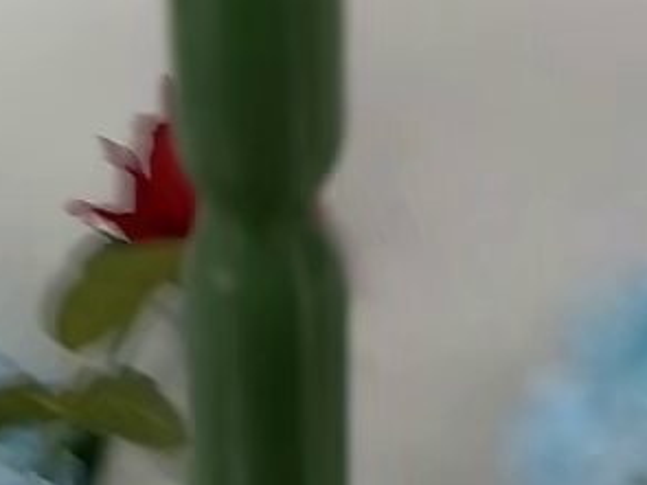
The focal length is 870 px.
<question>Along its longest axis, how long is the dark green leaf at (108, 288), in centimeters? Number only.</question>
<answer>5.1</answer>
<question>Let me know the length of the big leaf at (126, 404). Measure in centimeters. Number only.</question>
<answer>3.9</answer>
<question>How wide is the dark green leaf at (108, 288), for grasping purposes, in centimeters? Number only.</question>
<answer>2.7</answer>
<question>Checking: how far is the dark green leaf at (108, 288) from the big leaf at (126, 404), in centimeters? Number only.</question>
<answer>4.4</answer>
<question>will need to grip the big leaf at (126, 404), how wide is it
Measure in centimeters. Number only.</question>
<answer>2.4</answer>
